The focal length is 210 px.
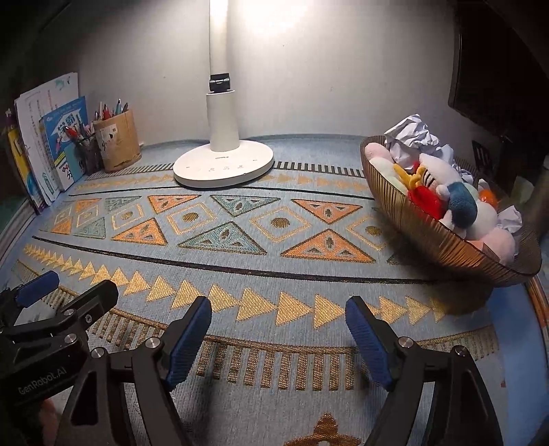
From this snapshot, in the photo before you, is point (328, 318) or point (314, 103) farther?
point (314, 103)

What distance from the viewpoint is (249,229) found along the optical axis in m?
0.21

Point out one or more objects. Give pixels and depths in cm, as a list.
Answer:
- ribbed brown bowl (443,245): 11.6 cm

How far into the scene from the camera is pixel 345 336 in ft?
0.43

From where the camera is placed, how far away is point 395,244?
0.20m

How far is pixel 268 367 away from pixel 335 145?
37.6 cm

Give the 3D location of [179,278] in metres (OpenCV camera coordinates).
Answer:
(-0.083, 0.030, 0.166)

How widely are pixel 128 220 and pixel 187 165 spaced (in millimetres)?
121

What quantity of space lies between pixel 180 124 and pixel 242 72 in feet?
0.55

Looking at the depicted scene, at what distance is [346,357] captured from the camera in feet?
0.40

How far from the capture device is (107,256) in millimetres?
178

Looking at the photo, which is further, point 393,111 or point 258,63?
point 393,111

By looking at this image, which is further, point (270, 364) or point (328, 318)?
point (328, 318)

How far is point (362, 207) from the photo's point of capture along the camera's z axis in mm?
242

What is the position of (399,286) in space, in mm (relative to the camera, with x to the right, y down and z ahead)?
(109, 38, 161)

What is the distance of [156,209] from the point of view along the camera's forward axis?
235 mm

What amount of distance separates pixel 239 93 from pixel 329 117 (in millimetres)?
172

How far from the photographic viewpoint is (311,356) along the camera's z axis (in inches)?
4.87
